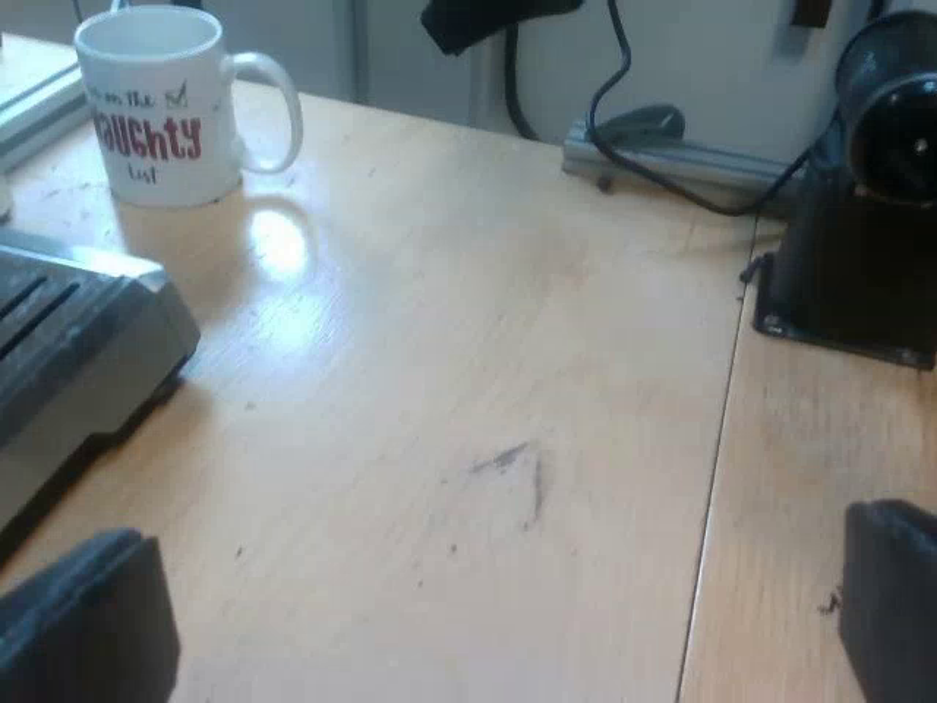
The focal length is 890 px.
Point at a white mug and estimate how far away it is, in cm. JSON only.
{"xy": [158, 106], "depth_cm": 50.2}
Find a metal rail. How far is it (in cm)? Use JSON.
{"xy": [688, 158], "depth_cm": 58.8}
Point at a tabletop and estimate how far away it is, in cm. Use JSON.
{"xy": [718, 440], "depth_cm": 41.2}
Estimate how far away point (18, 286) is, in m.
0.381
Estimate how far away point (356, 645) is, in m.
0.321
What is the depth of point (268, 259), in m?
0.504
